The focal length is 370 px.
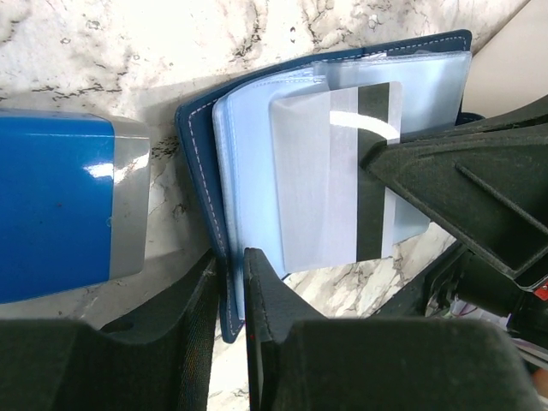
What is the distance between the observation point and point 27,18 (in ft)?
0.272

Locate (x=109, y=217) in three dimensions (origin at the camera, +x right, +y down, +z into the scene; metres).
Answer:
(-0.041, 0.003, 0.090)

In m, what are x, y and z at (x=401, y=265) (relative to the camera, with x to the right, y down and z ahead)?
(0.109, 0.052, 0.327)

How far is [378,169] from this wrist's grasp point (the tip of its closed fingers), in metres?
0.072

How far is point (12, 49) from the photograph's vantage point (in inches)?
3.25

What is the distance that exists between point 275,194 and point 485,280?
37.6 cm

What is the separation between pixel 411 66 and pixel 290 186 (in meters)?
0.072

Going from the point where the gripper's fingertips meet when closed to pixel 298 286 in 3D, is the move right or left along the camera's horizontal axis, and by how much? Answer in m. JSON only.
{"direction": "right", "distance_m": 0.031}

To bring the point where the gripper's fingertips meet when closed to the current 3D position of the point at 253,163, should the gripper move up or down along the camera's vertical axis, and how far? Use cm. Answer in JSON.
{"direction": "up", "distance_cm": 3.6}

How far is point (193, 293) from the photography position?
0.307ft

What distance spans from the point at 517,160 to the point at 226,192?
0.389 feet

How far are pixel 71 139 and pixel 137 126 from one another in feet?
0.055

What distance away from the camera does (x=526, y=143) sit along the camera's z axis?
14.9cm

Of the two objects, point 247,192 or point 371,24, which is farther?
point 371,24

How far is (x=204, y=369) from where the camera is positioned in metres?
0.097

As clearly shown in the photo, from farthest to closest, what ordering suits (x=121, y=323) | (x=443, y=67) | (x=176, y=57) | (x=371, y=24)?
(x=371, y=24) > (x=443, y=67) > (x=176, y=57) > (x=121, y=323)

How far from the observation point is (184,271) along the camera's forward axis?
143 mm

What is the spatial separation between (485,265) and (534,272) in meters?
0.306

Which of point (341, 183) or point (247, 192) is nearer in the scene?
point (247, 192)

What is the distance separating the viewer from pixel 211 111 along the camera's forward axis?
0.120 metres

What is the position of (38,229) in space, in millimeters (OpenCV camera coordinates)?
(-52, 5, 78)

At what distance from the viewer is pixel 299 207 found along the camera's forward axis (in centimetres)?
16.2

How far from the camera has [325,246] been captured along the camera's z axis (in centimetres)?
17.7

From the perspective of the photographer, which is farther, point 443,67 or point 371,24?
point 371,24

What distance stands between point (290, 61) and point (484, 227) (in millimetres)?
110

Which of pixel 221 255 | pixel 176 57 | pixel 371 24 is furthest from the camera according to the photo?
pixel 371 24

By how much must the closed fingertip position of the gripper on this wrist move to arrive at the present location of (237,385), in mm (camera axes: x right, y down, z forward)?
(-3, 76, 48)
